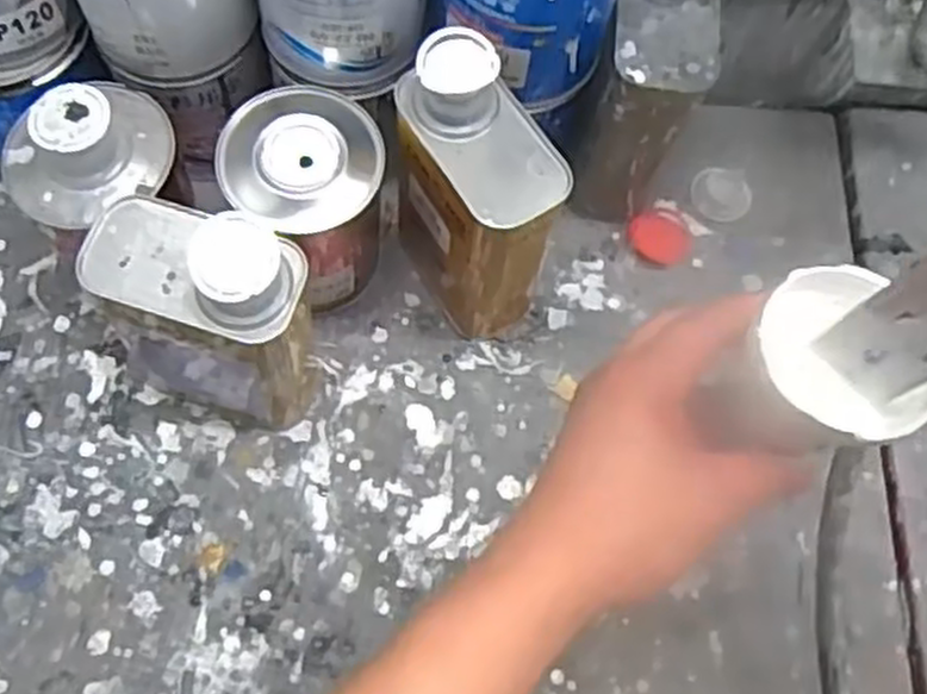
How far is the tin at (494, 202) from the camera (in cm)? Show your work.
Opposite edges: (395, 84), (530, 301)
Physical size ~ 16.1 cm
Size in the image = sqrt((530 - 395)**2 + (301 - 84)**2) = 256 px
Focal length ~ 930 px
Depth = focal length * physical size / size in the image = 930 * 16.1 / 256 = 58.5 cm
